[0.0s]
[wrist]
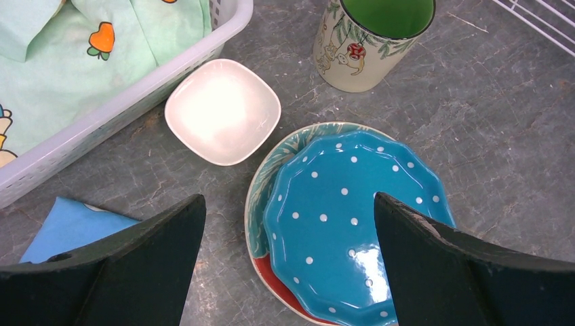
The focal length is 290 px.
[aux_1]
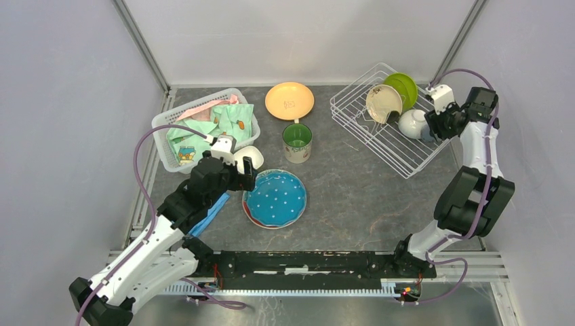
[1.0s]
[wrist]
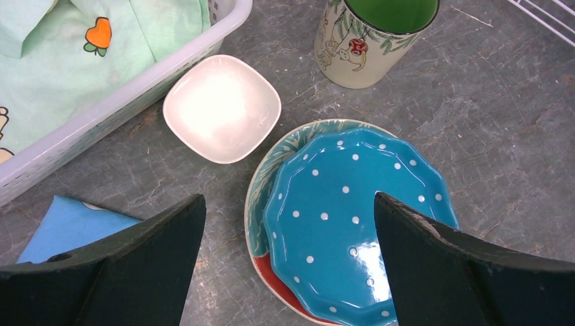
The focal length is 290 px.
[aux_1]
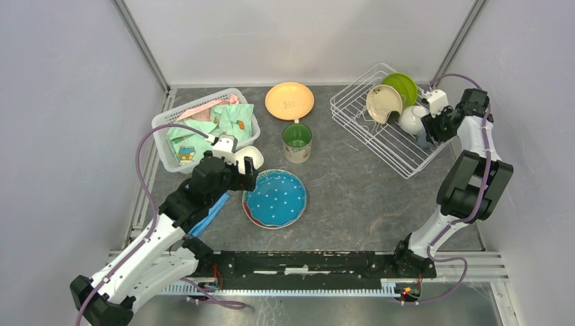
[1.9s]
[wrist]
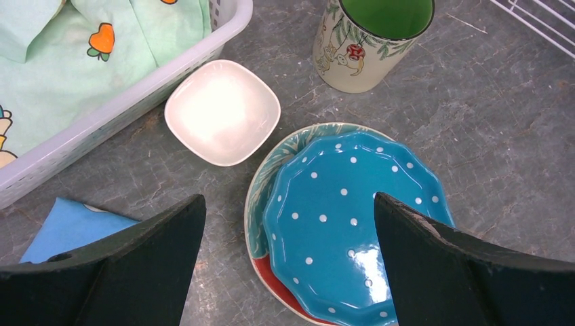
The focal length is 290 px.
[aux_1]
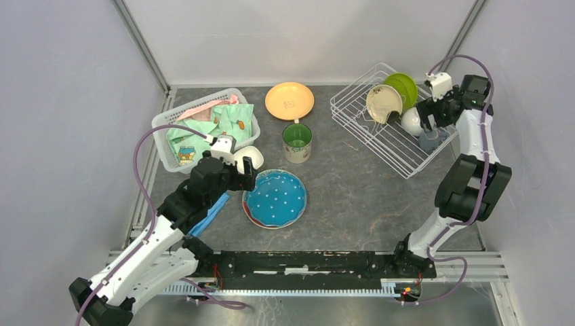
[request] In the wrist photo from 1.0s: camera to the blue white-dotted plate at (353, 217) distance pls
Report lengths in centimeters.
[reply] The camera is 30.5cm from the blue white-dotted plate at (353, 217).
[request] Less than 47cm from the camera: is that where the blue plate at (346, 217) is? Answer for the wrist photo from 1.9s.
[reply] yes
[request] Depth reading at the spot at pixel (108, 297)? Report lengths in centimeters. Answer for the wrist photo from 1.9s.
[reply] Roughly 7.0cm.
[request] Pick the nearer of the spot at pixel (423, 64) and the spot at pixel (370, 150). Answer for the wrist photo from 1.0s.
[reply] It's the spot at pixel (370, 150).
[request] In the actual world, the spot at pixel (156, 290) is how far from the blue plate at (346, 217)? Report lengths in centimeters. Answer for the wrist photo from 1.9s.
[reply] The distance is about 23.9cm.
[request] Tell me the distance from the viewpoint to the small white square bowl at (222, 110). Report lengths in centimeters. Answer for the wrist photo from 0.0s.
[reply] 31.9cm, roughly.
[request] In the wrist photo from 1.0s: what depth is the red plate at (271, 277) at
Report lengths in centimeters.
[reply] Looks like 28.2cm.
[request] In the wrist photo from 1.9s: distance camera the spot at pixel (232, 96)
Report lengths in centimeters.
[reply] Close to 32.0cm.
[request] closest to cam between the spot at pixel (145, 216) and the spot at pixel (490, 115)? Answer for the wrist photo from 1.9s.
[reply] The spot at pixel (145, 216) is in front.
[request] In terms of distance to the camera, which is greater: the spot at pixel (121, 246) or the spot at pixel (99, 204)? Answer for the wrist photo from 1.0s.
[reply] That would be the spot at pixel (99, 204).
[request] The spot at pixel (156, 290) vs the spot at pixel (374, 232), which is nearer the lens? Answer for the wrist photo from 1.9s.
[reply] That's the spot at pixel (156, 290).
